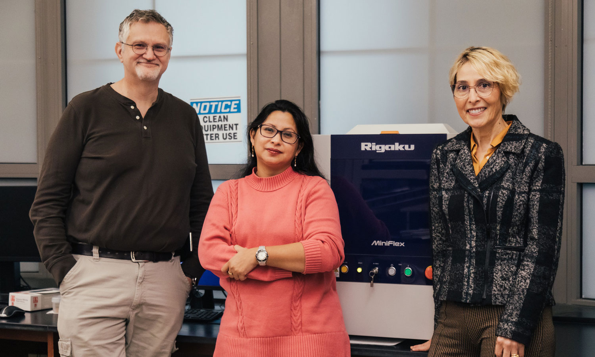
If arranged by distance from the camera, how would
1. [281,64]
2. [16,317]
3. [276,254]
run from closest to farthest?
[276,254]
[16,317]
[281,64]

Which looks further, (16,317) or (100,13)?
(100,13)

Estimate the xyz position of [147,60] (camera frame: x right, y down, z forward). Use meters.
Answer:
(-0.53, -0.42, 1.69)

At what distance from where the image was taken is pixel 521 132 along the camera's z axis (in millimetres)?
1390

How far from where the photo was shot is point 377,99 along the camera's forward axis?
8.38 ft

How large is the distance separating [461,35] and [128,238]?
73.3 inches

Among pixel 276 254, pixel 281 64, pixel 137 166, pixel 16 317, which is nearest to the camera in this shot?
pixel 276 254

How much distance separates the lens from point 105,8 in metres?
2.92

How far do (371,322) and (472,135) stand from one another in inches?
29.0

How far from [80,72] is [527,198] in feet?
8.75

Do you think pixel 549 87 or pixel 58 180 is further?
pixel 549 87

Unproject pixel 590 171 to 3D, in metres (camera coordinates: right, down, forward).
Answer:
(1.35, -0.03, 2.22)

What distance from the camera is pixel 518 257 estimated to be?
1.32 metres

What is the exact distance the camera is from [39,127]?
9.55 feet

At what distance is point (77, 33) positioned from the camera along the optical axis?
2957 mm

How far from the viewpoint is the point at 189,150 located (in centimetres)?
182

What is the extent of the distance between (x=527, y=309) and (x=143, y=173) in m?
1.27

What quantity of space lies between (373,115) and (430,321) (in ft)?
4.04

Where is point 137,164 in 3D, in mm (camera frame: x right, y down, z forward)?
(-562, -48, 1684)

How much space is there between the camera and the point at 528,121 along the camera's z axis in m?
2.33

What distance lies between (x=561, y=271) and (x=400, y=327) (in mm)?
1048

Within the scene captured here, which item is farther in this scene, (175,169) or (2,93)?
(2,93)

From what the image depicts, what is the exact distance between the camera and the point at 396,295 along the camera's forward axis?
168 centimetres
